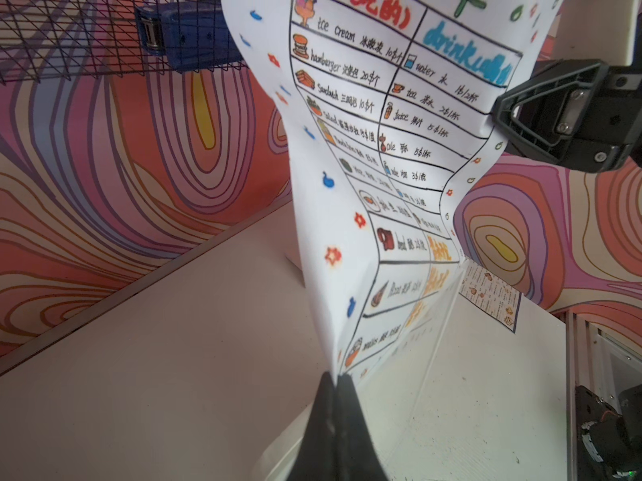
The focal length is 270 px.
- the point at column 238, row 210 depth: 0.625 metres
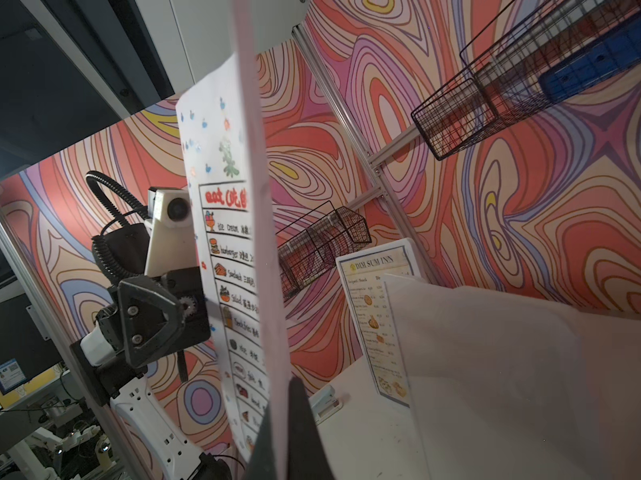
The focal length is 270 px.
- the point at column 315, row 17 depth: 0.833 metres
